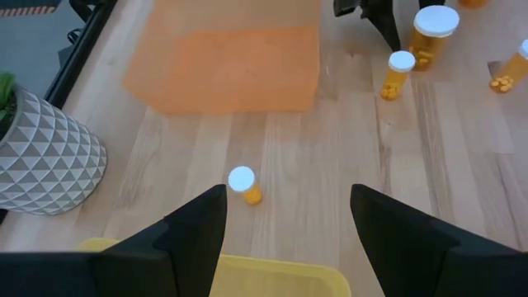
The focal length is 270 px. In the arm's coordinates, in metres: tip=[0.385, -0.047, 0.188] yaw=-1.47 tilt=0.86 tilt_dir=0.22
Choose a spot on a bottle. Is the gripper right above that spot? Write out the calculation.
Bottle: at (437, 20)
Going straight down, the gripper lands at: (303, 258)
Offset right in the picture ≈ 0.172 m
Offset up in the picture ≈ 0.242 m
Picture right, in the arm's axes = (cos(yaw), sin(yaw)) = (cos(-1.47), sin(-1.47)) = (0.101, -0.995)
Picture up, in the arm's axes = (-sin(yaw), cos(yaw)) = (0.995, 0.101)
Move = offset right × picture right + offset up × picture up = 0.172 × (0.101, -0.995) + 0.242 × (0.995, 0.101) = (0.258, -0.147) m
New position = tip + move = (0.385, -0.047) + (0.258, -0.147) = (0.643, -0.194) m
Length of the move = √(0.258² + (-0.147)²) = 0.297 m
Lined up (within 0.02 m)? 0.297 ≥ 0.02, so no
